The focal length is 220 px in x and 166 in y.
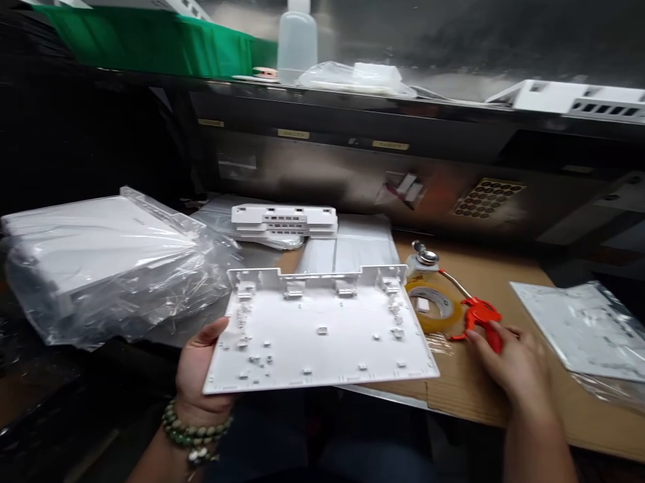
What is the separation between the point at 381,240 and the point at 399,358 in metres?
0.365

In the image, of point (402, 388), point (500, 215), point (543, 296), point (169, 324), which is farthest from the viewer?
point (500, 215)

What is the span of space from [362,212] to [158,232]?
49.6cm

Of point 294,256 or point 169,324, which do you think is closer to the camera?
point 169,324

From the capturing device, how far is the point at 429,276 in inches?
17.75

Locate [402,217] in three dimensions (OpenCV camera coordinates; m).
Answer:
(0.238, -0.094, 0.639)

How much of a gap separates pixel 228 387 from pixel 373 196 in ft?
1.944

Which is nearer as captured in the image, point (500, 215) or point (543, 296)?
point (543, 296)

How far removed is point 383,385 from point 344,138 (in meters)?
0.627

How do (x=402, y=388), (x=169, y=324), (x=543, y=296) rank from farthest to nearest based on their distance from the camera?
(x=543, y=296) > (x=169, y=324) > (x=402, y=388)

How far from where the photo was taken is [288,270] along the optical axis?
1.660ft

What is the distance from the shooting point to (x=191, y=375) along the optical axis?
21.3 cm

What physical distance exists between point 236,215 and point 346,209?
1.063 ft

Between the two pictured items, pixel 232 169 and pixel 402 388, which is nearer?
pixel 402 388

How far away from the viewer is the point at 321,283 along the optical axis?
0.288 m

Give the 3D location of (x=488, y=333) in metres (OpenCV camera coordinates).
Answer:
(0.303, 0.222, 0.388)

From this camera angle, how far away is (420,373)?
217 mm

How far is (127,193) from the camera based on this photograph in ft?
1.256

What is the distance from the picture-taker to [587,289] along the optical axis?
0.476 m

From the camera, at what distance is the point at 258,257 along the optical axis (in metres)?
0.558

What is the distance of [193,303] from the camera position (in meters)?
0.373

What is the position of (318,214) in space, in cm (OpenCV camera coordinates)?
(-0.9, -8.2, 50.1)

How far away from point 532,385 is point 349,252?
1.227 ft
